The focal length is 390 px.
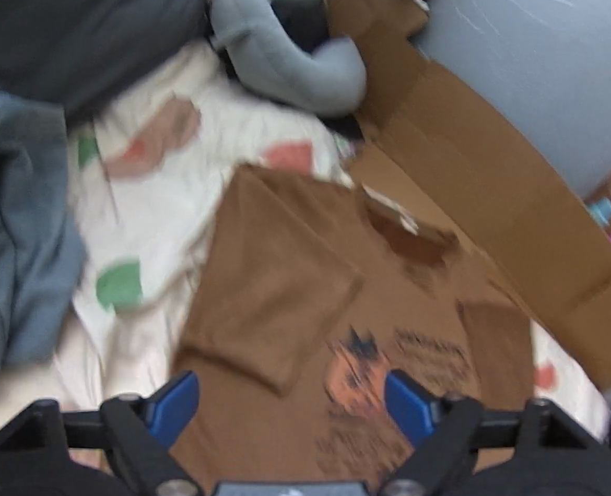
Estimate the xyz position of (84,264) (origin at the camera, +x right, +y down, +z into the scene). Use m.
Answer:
(-0.224, 0.013, 0.345)

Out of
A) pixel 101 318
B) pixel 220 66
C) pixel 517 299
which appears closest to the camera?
pixel 101 318

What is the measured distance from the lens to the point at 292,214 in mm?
476

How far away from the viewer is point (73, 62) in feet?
1.156

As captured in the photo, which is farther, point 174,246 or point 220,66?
point 220,66

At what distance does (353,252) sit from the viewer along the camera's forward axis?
20.01 inches

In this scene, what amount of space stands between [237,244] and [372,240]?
0.200 metres

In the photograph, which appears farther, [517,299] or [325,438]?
[517,299]

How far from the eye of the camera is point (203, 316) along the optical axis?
0.372 meters

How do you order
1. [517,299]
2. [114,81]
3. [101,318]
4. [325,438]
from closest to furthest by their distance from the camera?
[101,318]
[325,438]
[114,81]
[517,299]

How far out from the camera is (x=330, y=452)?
35.3 centimetres

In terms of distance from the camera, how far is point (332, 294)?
0.458m

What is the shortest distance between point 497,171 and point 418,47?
0.878 feet

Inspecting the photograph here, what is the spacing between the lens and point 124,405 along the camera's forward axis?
0.088 meters

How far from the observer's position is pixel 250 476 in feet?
1.013

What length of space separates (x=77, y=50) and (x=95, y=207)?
0.192 meters

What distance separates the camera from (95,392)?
0.922 feet

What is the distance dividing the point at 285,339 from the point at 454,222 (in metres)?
0.476

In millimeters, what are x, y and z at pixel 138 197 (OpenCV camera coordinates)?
(-193, -62, 415)

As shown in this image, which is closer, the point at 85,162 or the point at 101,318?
the point at 101,318

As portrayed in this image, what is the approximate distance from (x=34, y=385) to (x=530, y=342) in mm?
719

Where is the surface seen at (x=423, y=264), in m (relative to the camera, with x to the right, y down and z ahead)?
(0.174, 0.023, 0.549)

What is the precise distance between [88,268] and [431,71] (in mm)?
615
